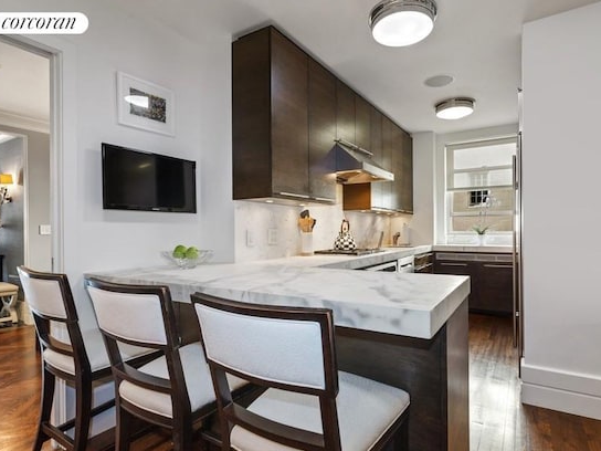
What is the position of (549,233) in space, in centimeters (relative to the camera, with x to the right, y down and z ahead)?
(161, 5, 217)

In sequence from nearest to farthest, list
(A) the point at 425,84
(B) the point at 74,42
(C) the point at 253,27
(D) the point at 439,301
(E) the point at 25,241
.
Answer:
(D) the point at 439,301 < (B) the point at 74,42 < (C) the point at 253,27 < (A) the point at 425,84 < (E) the point at 25,241

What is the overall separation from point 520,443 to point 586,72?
219 cm

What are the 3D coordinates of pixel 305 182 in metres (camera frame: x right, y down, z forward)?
(0.04, -0.33, 2.72)

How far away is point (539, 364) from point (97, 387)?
2661mm

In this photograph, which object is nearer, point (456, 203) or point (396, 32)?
point (396, 32)

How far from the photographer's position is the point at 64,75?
1.91 metres

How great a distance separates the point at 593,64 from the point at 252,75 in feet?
7.04

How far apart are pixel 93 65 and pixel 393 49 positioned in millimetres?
2017

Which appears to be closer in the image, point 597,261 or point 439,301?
point 439,301

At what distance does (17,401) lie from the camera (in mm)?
2434

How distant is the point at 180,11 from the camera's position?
223 centimetres

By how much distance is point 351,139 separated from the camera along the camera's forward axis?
3.39m

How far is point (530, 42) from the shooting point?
7.34 feet

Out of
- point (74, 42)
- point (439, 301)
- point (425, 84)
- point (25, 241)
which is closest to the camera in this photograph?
point (439, 301)

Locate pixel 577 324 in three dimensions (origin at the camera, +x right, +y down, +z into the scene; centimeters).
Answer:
(173, 62, 209)

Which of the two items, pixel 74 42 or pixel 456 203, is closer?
pixel 74 42

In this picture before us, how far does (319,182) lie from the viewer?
9.56 feet

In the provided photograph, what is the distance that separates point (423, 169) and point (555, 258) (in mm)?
3163

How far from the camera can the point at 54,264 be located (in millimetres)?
1891

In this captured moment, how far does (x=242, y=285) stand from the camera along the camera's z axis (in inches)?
54.9

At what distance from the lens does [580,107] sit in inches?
81.8

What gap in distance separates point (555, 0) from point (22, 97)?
15.5 feet
